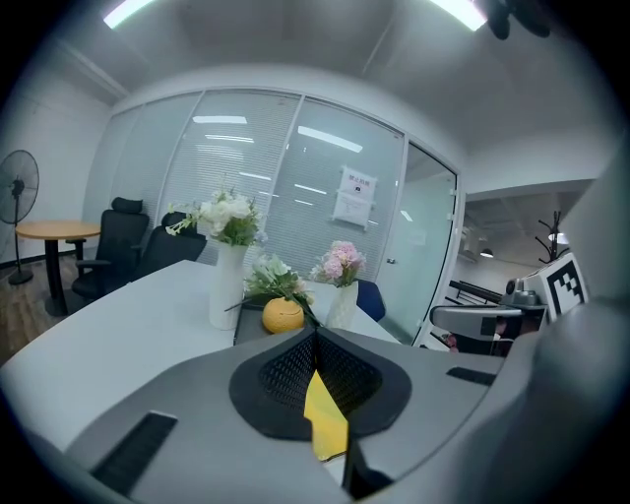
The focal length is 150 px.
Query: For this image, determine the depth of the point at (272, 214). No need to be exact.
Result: ~117 centimeters
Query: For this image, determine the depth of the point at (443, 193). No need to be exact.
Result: ~151 centimeters
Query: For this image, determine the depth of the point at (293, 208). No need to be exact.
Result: ~119 centimeters
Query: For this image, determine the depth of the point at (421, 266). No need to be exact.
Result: ~167 centimeters
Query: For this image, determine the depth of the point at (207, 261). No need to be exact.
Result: ~104 centimeters
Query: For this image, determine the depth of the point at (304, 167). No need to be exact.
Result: ~116 centimeters
